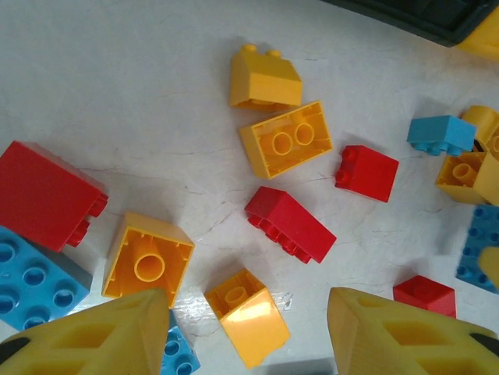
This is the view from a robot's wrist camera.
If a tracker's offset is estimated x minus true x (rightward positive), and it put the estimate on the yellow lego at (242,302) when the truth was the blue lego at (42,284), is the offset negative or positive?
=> Positive
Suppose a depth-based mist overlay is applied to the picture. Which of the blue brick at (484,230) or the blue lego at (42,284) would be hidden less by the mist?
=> The blue lego
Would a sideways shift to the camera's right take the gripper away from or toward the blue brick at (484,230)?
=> Toward
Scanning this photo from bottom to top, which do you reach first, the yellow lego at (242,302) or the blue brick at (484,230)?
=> The yellow lego
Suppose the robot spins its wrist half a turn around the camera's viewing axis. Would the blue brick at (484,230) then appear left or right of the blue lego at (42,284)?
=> Left
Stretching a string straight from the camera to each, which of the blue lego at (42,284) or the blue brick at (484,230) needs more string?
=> The blue brick
